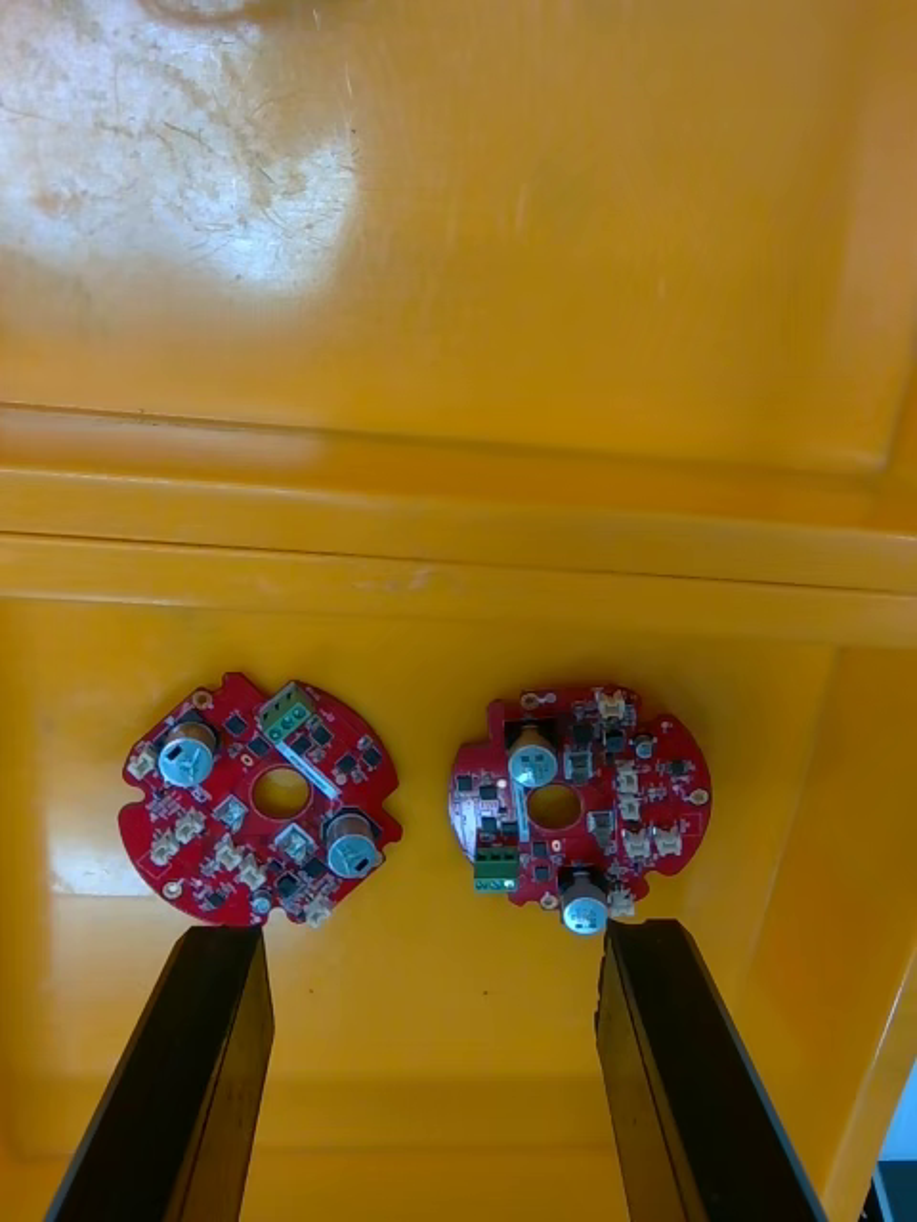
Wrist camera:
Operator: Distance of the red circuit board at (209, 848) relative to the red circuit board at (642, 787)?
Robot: Around 149 millimeters.
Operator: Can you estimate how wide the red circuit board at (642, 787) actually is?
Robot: Around 91 millimeters.
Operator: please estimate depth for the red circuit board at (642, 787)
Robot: Around 257 millimeters.
